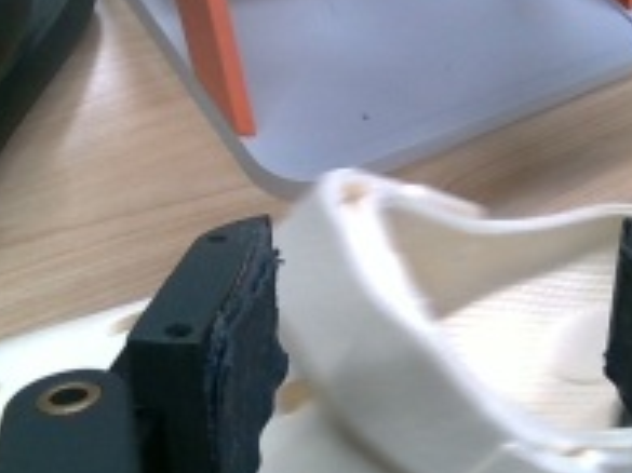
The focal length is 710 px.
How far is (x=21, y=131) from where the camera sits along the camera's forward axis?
0.895 ft

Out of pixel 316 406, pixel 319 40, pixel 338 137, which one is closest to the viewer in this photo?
pixel 316 406

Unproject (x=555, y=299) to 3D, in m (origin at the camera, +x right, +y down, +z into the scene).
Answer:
(0.081, 0.021, 0.230)

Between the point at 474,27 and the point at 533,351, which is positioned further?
the point at 474,27

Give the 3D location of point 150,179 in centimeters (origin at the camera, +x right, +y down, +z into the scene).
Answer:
(-6.1, -2.1, 26.9)

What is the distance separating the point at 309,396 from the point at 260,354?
0.078 metres

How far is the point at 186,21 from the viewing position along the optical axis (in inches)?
10.82

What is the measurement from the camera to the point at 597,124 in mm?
330

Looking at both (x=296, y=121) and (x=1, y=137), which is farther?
(x=296, y=121)

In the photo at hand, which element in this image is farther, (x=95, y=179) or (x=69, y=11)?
(x=69, y=11)

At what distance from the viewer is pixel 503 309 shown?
0.749ft

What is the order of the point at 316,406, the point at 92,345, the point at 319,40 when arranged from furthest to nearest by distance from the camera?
the point at 319,40
the point at 92,345
the point at 316,406

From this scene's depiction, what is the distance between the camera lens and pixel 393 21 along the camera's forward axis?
337mm

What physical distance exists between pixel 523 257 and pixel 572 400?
0.048 m

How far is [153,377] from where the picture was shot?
75 millimetres

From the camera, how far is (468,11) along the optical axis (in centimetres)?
35.1

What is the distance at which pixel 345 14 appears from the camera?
333 mm

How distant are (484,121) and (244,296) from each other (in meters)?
0.243

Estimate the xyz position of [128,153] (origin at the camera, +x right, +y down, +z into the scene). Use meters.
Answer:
(-0.070, -0.031, 0.275)

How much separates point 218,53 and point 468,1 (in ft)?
0.509

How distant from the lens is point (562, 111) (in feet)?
1.089

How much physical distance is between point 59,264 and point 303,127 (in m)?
0.106

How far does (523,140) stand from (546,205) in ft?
0.121
